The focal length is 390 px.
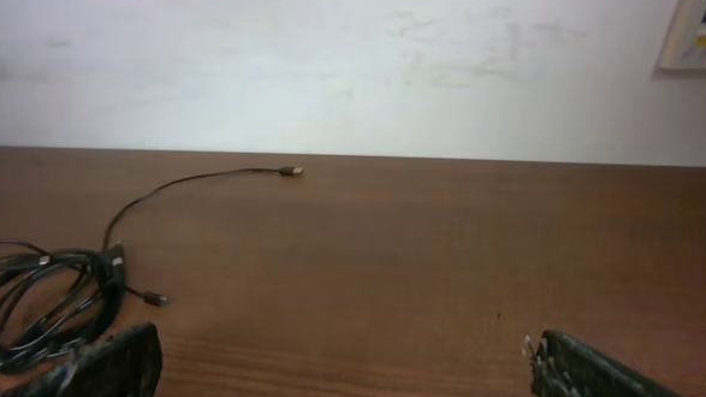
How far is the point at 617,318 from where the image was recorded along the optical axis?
32.1 centimetres

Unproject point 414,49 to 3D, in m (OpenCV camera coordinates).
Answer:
(0.086, -0.207, 0.546)

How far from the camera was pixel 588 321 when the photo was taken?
0.319 meters

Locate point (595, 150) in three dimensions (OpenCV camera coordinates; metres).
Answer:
(0.364, -0.071, 0.583)

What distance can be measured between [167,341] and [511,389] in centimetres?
26.1

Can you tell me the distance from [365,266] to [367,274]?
0.013m

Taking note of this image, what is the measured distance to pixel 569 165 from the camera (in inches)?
23.16

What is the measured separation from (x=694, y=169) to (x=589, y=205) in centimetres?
23.0

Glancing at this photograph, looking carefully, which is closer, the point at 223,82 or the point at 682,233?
the point at 682,233

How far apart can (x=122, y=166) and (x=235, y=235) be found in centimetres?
30.3

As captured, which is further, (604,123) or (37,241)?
(604,123)

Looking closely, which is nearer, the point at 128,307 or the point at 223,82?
the point at 128,307

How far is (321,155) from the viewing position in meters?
0.631

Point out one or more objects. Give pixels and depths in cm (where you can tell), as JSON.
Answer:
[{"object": "white wall", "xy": [355, 59], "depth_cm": 56.1}, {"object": "cables", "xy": [36, 302]}]

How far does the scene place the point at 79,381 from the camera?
67mm

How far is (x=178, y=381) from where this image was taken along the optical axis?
0.903 feet

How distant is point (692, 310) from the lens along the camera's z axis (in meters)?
0.326

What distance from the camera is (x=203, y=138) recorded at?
65.0cm
